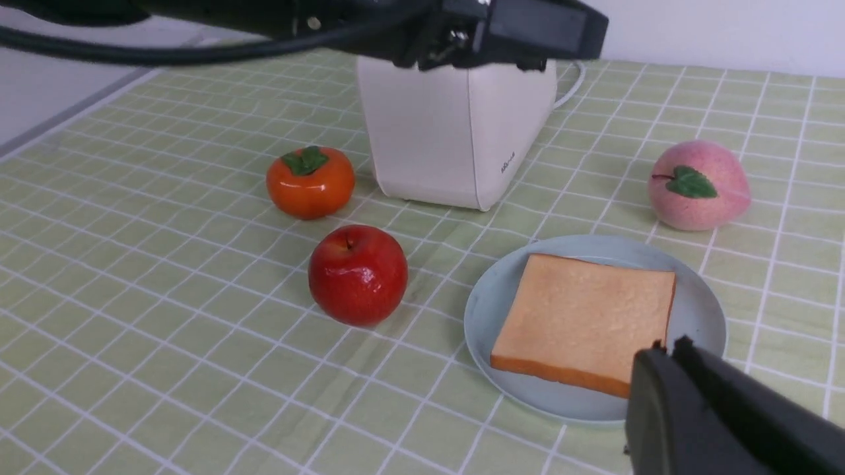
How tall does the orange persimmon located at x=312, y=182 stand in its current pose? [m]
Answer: Its top is 0.060 meters up.
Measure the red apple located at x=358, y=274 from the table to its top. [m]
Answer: I'd say 0.070 meters.
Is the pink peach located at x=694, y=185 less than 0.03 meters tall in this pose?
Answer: no
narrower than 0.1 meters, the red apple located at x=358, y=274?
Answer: yes
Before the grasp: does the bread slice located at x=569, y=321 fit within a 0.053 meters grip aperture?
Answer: no
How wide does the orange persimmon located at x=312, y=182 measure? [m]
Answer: I'd estimate 0.087 meters.
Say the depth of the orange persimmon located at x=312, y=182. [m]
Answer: 0.594 meters from the camera.
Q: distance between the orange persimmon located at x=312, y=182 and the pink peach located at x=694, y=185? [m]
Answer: ~0.348 meters
